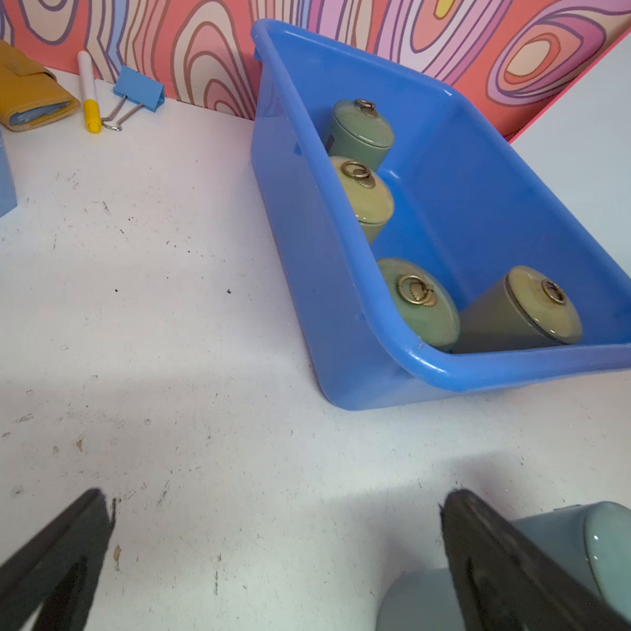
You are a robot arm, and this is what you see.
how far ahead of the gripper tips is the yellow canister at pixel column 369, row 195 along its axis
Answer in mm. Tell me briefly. About 248 mm.
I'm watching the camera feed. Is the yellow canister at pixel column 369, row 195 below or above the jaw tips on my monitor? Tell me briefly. In the image, the yellow canister at pixel column 369, row 195 is above the jaw tips.
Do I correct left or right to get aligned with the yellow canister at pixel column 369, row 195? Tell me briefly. The yellow canister at pixel column 369, row 195? right.
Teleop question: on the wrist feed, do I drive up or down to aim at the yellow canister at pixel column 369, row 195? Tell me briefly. Needs to go up.
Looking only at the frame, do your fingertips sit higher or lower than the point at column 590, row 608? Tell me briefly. The fingertips are higher in the frame.
